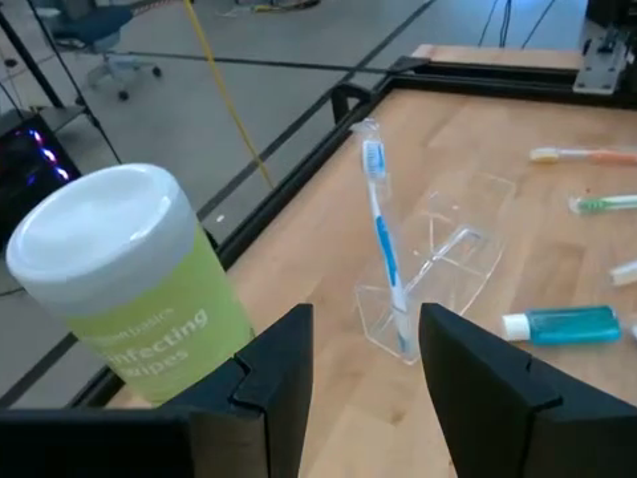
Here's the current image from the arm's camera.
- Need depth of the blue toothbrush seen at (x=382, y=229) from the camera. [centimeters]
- 35.8 cm.
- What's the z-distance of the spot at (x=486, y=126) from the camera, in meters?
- 0.609 m.
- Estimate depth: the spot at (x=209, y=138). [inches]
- 99.9 in.
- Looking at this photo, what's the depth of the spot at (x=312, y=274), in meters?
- 0.473 m.
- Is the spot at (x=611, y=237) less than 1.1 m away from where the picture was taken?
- Yes.
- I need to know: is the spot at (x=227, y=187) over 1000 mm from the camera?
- Yes.
